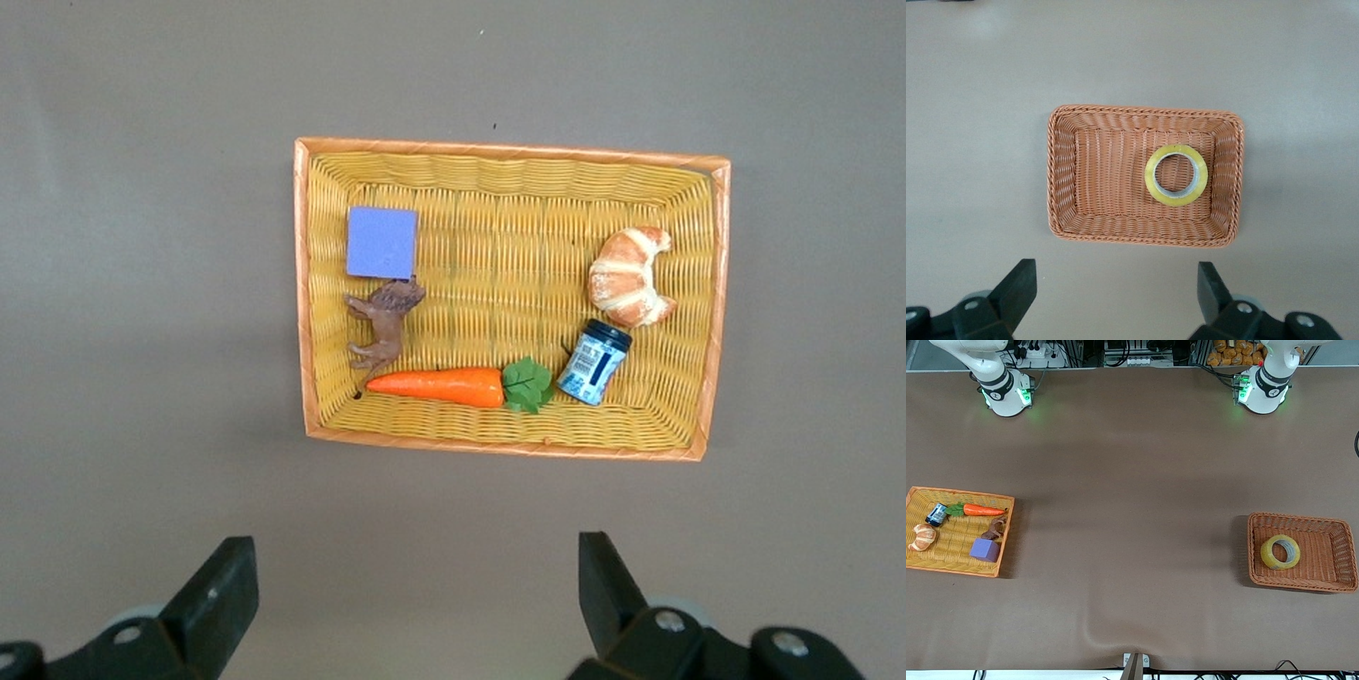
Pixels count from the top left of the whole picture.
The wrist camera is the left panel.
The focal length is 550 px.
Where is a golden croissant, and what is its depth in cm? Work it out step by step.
Location: (629, 276)
Opposite edges: (627, 227), (632, 327)
Apparent size = √((632 − 627)² + (327 − 227)²) = 100 px
Physical size ≈ 9.6 cm
Depth = focal length × physical size / apparent size = 550 × 9.6 / 100 = 52.8 cm
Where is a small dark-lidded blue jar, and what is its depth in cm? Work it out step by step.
Location: (593, 365)
Opposite edges: (577, 398), (612, 327)
Apparent size = √((612 − 577)² + (398 − 327)²) = 79 px
Physical size ≈ 7.7 cm
Depth = focal length × physical size / apparent size = 550 × 7.7 / 79 = 53.6 cm
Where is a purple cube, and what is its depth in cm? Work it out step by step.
Location: (381, 243)
Opposite edges: (346, 240), (415, 246)
Apparent size = √((415 − 346)² + (246 − 240)²) = 69 px
Physical size ≈ 6.1 cm
Depth = focal length × physical size / apparent size = 550 × 6.1 / 69 = 48.6 cm
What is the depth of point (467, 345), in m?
0.57
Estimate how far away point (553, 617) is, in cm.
62.3
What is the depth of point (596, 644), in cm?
12.9
